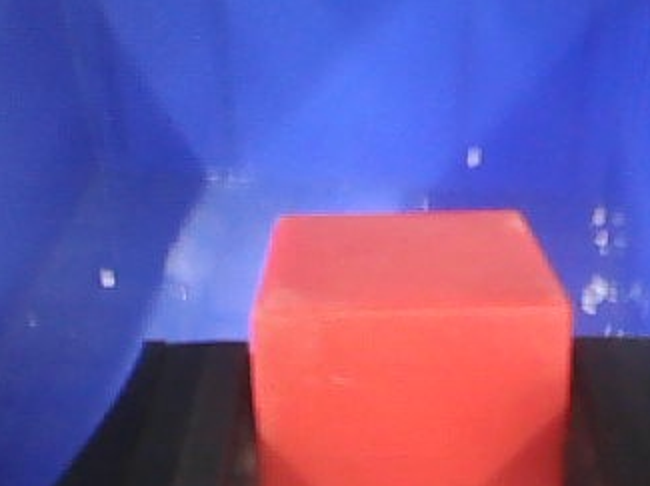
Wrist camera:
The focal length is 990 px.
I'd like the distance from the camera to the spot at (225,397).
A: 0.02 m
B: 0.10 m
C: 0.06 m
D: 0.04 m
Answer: B
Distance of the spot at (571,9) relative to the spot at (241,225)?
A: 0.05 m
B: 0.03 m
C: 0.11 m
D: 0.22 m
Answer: D
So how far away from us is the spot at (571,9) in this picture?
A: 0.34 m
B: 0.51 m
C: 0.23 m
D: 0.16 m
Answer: B
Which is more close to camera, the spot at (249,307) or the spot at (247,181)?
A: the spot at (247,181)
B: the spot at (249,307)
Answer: B
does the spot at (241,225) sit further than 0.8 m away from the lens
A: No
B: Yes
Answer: A
